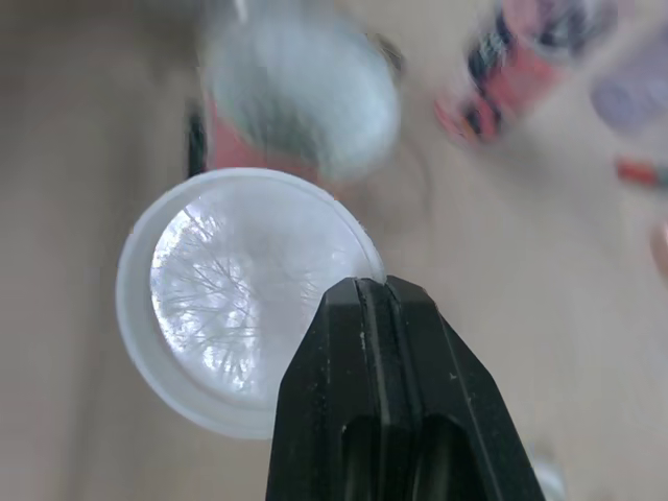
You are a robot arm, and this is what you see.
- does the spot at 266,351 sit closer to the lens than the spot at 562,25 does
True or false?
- True
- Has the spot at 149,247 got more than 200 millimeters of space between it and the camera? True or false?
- False
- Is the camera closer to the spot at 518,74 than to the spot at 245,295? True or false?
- False
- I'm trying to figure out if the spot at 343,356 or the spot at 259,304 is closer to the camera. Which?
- The spot at 343,356
